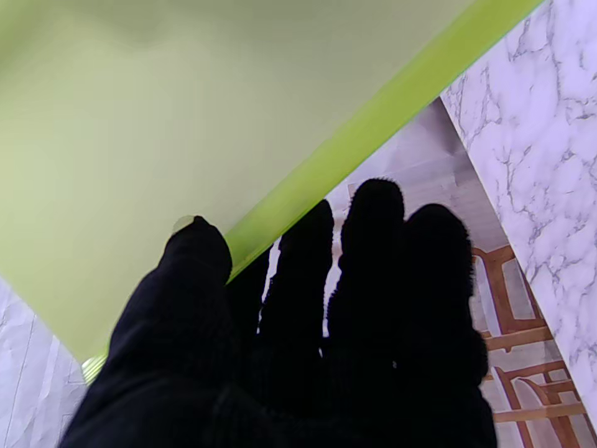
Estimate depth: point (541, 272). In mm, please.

410

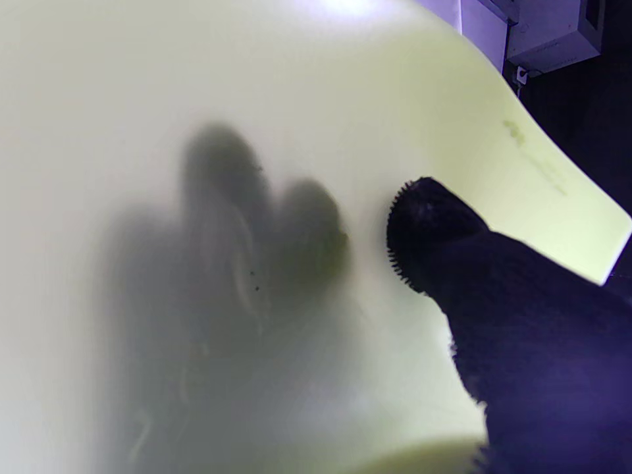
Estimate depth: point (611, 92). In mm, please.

2074

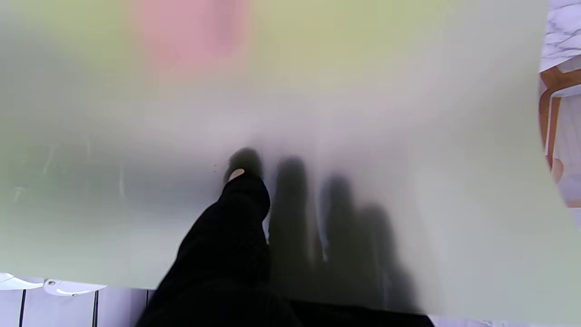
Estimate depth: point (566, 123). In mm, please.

384

